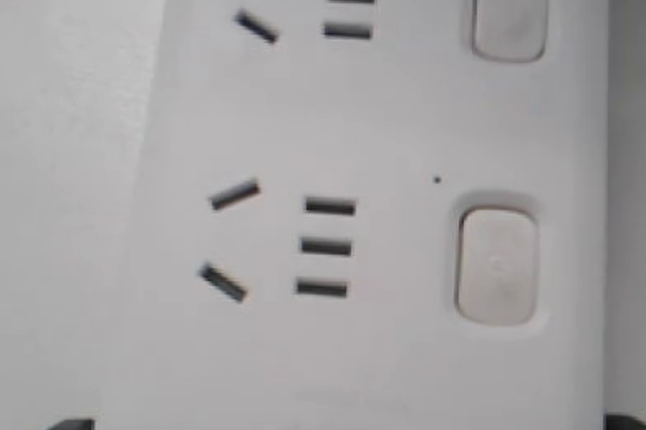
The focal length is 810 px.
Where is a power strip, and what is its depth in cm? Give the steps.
Location: (351, 427)
Edge pixels: (124, 275), (601, 282)
Span in pixels = √((601 - 124)² + (282 - 275)²) = 477 px
Actual span ≈ 6.9 cm
Distance from the camera = focal length · actual span / span in pixels = 810 · 6.9 / 477 = 11.7 cm
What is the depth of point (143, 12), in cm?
16.0
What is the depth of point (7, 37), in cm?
15.9
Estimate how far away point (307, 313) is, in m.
0.114
